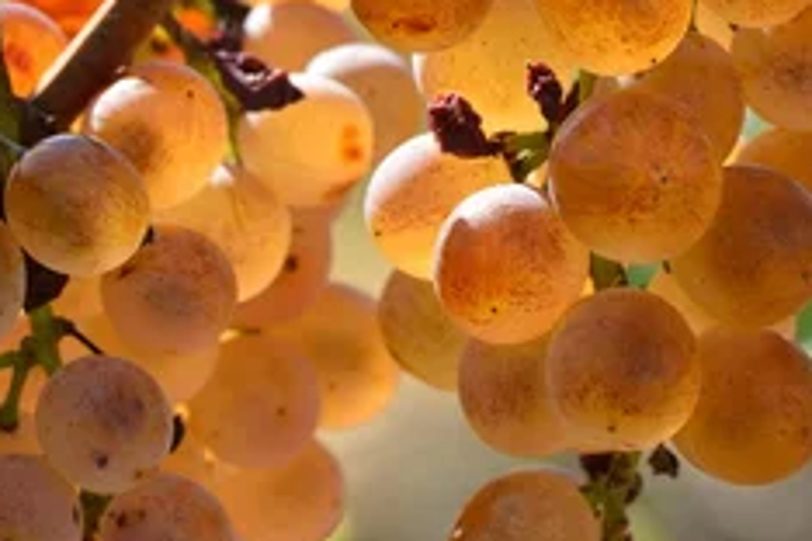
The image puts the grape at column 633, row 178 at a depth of 336mm.
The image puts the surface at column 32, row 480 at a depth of 350mm.
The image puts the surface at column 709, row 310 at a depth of 352mm.
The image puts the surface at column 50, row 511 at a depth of 349mm.
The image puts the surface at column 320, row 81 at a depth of 374mm.
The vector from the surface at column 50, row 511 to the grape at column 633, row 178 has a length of 60mm.
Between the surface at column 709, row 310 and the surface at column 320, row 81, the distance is 45mm.
